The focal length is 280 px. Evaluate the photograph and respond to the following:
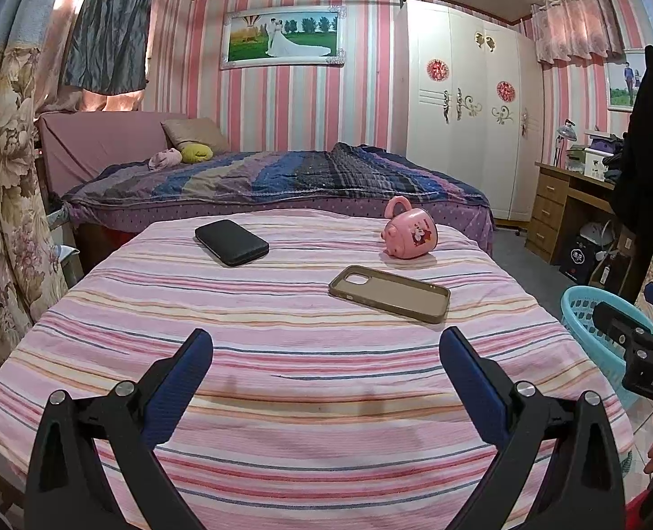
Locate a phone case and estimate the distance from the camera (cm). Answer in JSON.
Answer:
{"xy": [390, 293], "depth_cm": 35.0}

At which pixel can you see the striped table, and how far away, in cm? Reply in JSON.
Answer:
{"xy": [279, 372], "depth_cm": 23.1}

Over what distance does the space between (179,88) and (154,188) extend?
7.335ft

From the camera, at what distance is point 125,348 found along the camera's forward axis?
0.733ft

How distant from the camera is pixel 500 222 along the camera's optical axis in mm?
2395

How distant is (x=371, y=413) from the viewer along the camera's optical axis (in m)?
0.19

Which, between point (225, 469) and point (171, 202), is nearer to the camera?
point (225, 469)

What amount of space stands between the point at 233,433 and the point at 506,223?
2976 mm

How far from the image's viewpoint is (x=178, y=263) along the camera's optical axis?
1.302 feet

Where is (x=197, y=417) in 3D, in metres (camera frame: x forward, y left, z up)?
(0.175, 0.098, -0.119)

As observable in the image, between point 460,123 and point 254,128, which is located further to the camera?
point 254,128

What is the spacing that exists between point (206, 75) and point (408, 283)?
3207mm

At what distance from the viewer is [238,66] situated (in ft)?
7.55

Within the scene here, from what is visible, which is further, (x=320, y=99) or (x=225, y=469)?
(x=320, y=99)

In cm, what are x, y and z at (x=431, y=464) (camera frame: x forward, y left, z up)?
(14.5, -7.2, -13.8)

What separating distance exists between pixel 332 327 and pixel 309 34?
3.09m

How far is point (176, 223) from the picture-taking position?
55.7cm

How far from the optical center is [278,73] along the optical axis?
2373 mm

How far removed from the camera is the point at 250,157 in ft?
6.24
